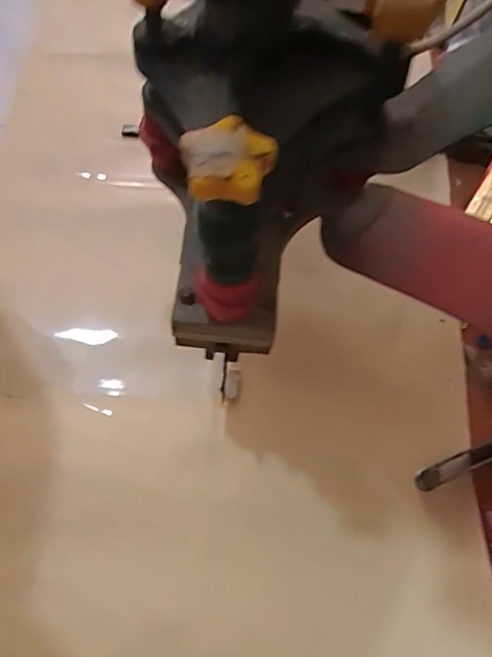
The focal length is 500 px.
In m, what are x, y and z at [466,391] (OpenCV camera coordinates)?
(0.195, 0.056, 0.445)

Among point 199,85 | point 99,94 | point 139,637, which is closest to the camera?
point 199,85

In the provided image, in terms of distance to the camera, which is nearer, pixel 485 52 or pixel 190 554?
pixel 485 52

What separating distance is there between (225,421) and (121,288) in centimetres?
16.8

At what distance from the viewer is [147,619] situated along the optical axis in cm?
34.9

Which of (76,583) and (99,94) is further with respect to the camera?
(99,94)

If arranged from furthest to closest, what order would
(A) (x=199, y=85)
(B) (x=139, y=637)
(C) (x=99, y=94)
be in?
(C) (x=99, y=94), (B) (x=139, y=637), (A) (x=199, y=85)

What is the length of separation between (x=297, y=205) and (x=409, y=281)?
90 millimetres

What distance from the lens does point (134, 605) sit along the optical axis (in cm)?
35.2

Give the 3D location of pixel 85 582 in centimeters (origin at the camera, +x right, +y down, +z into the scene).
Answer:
(-11.4, 18.0, 35.7)

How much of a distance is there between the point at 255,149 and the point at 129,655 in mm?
335

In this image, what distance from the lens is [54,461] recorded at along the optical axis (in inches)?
15.43

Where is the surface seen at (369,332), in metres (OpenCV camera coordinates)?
(0.108, 0.003, 0.438)

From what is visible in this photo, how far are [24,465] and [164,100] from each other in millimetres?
287

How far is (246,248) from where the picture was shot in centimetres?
26.9

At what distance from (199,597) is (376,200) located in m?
0.32

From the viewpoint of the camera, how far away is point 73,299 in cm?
47.5

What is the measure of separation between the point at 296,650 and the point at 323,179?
31.5 centimetres

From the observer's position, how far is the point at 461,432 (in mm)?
436

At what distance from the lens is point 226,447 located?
0.41 meters

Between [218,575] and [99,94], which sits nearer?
[218,575]

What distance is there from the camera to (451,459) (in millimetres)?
401

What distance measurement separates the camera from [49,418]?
40.8 centimetres
